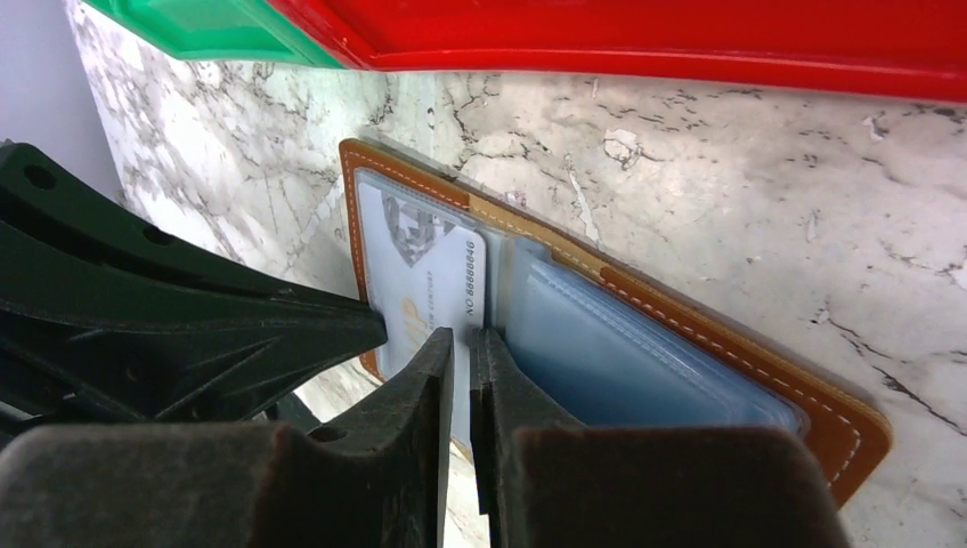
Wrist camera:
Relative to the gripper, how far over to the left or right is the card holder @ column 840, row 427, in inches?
Estimate: 2.7 inches right.
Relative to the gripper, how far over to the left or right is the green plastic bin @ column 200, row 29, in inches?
Estimate: 3.0 inches left.
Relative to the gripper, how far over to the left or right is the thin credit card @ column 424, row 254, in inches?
Estimate: 0.5 inches left.
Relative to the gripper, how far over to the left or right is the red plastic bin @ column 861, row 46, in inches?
Estimate: 2.2 inches right.
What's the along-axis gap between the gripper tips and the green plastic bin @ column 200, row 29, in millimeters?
67 millimeters or so.
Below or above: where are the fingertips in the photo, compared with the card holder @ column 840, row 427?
In the photo, the fingertips are above the card holder @ column 840, row 427.
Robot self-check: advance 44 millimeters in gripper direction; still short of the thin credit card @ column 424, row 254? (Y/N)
N.
